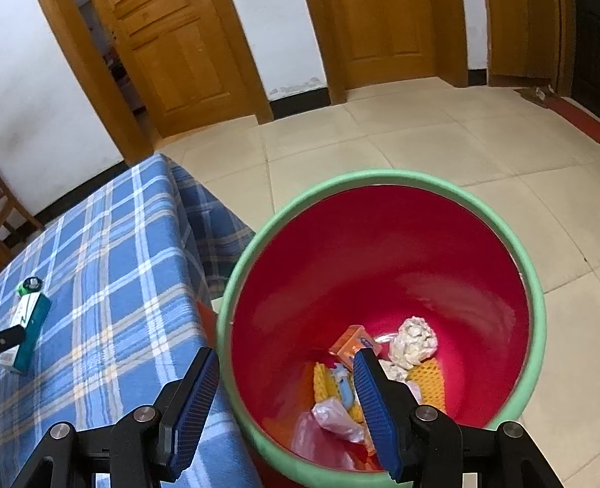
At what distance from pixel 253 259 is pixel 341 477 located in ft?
0.61

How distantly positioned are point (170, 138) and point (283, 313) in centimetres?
210.8

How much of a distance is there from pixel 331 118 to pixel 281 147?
1.178 ft

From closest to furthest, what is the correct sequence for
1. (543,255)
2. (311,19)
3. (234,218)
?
1. (234,218)
2. (543,255)
3. (311,19)

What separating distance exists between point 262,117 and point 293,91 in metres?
0.25

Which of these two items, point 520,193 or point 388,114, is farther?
point 388,114

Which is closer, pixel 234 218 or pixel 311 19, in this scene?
pixel 234 218

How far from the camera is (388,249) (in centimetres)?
31.0

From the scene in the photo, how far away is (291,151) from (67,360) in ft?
4.43

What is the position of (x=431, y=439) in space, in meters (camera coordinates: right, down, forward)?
(0.034, 0.048, 0.060)

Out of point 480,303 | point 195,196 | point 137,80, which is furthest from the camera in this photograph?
point 137,80

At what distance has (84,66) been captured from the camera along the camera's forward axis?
1189 mm

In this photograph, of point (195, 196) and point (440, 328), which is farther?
point (195, 196)

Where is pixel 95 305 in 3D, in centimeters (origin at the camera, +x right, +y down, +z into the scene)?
(-17.8, 4.9, 21.8)

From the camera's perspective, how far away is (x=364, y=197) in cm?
26.9

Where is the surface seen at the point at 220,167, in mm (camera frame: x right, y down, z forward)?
(-395, -391, 1478)

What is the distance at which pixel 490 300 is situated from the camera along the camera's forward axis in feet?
0.75

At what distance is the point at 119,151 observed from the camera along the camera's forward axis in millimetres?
1647

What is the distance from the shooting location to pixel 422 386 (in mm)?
336

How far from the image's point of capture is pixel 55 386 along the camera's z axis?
6.65 inches

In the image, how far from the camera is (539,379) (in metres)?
0.51

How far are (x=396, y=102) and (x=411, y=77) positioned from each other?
0.48 meters

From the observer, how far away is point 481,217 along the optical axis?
0.675 ft
